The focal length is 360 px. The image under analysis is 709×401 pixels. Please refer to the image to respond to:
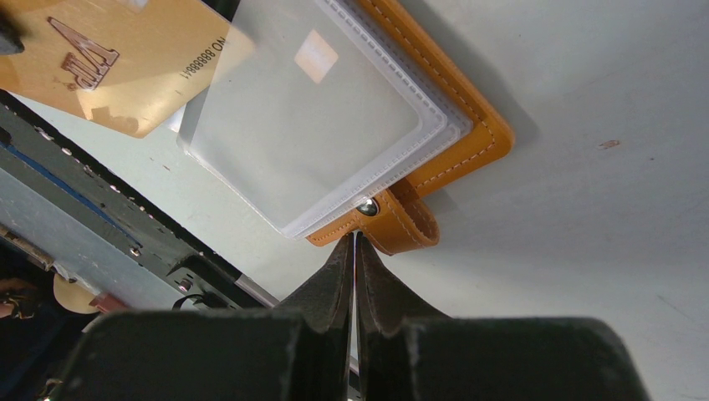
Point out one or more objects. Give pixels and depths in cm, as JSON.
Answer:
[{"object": "credit card", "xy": [109, 67], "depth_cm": 10.1}]

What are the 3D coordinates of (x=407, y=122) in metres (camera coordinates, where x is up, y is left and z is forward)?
(0.018, -0.012, 0.084)

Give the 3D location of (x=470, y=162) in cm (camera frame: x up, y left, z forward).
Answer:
(1.0, -2.8, 8.9)

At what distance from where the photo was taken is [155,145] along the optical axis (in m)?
0.169

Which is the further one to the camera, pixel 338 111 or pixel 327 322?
pixel 338 111

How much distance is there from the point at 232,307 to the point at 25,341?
2.257 feet

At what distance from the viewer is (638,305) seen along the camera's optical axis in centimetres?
11.3

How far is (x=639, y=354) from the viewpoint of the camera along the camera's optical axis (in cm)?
13.1

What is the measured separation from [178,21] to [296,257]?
0.131 meters

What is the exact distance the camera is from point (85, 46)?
0.095 m

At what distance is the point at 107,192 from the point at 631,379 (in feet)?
0.925

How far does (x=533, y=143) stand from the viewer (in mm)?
89

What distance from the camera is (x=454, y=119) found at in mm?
80

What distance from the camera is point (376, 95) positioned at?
8.3 cm

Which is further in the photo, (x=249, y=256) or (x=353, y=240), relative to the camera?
(x=249, y=256)

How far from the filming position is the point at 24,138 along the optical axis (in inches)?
8.94

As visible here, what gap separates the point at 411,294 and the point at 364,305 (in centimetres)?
1.4

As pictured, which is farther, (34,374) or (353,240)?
(34,374)
